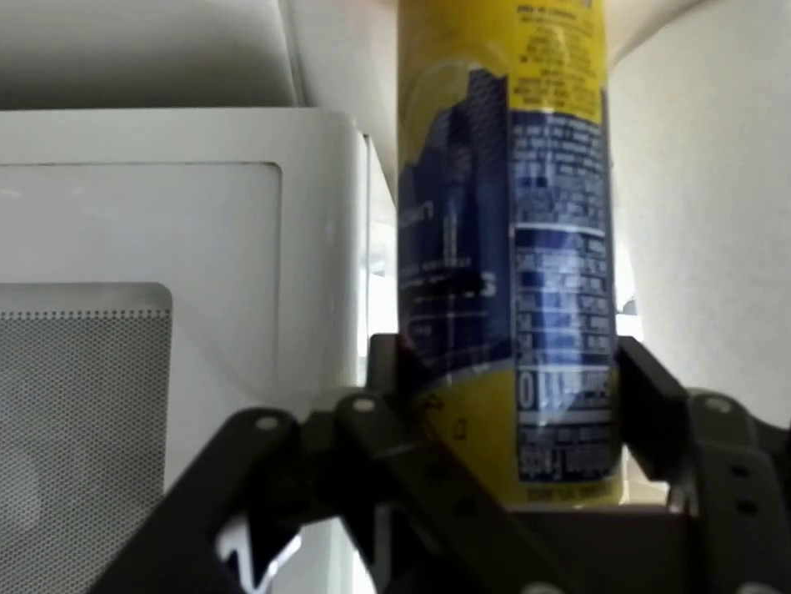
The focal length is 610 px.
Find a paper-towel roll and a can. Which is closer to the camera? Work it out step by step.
Paper-towel roll: pixel (734, 208), depth ~ 16.7 cm
Can: pixel (502, 241), depth ~ 13.7 cm
Depths: 13.7 < 16.7
Answer: can
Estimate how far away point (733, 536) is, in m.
0.079
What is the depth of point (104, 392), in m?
0.202
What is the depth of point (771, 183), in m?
0.160
